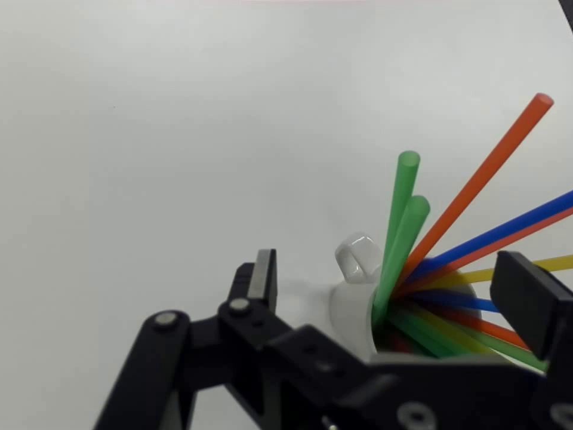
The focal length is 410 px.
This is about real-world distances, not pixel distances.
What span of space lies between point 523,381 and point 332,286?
290mm

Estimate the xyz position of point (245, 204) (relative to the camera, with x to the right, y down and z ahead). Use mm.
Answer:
(-35, -9, 360)

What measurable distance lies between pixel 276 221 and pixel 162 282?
108 millimetres

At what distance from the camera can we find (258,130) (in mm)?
373

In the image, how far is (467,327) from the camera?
280 mm

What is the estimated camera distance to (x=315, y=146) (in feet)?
1.262

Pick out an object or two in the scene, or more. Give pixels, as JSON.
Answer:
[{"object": "green straws", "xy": [400, 256]}]

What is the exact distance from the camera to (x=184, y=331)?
0.349 feet

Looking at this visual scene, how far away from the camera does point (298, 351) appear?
9.0 centimetres

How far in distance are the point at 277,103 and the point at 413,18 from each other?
0.615 ft

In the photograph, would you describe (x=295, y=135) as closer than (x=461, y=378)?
No

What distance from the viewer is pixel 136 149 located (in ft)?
1.129

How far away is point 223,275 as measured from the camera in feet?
1.137

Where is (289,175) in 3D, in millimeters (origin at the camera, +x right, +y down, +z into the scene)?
(3, -36, 374)

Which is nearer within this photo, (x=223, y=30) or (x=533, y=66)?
(x=223, y=30)

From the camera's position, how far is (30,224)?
0.317 metres

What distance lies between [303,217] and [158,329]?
0.271 metres

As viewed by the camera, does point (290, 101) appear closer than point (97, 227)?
No
